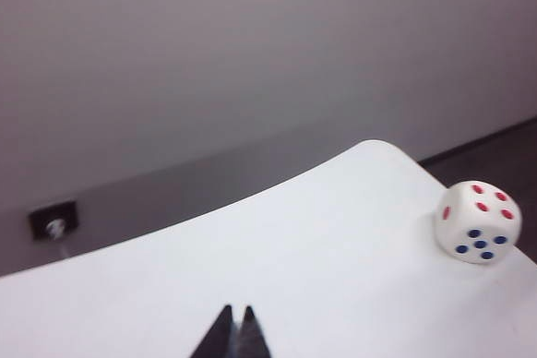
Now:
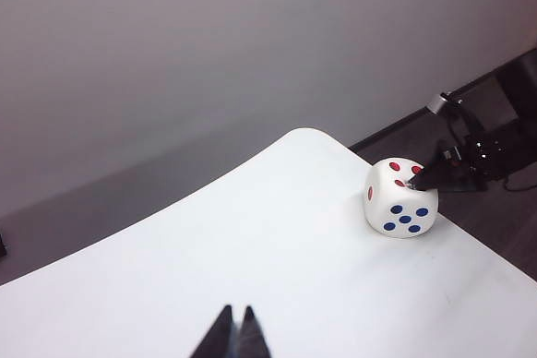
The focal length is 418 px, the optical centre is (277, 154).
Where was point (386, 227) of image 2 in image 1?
[458, 250]
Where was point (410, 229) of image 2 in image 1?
[483, 255]
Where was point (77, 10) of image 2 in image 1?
[178, 7]
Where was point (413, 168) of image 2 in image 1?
[497, 194]
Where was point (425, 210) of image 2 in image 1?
[504, 239]
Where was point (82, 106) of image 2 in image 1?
[167, 97]
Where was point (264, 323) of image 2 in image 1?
[330, 326]
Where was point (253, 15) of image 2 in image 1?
[334, 25]
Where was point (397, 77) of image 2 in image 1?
[466, 101]
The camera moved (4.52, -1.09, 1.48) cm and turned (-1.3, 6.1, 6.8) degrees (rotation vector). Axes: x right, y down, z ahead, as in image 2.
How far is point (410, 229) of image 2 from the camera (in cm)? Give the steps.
Same point in image 1: (483, 255)
Lens distortion: small
With the camera's turn undone = (483, 255) rotated by (1.3, -6.1, -6.8) degrees = (439, 219)
Parallax in x = 439 − 410 = 29 px
Pixels from centre = 439 − 277 = 162 px
Depth = (focal length × move right − pixels from centre × move ahead) / parallax = (418 × 4.52 − 162 × 1.48) / 29 = (1889.36 − 239.76) / 29 = 1649.6 / 29 = 56.9 cm
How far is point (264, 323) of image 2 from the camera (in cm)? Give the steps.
Same point in image 1: (330, 326)
Lens distortion: small
With the camera's turn undone = (330, 326) rotated by (1.3, -6.1, -6.8) degrees = (304, 309)
Parallax in x = 304 − 264 = 40 px
Pixels from centre = 304 − 277 = 27 px
Depth = (focal length × move right − pixels from centre × move ahead) / parallax = (418 × 4.52 − 27 × 1.48) / 40 = (1889.36 − 39.96) / 40 = 1849.4 / 40 = 46.2 cm
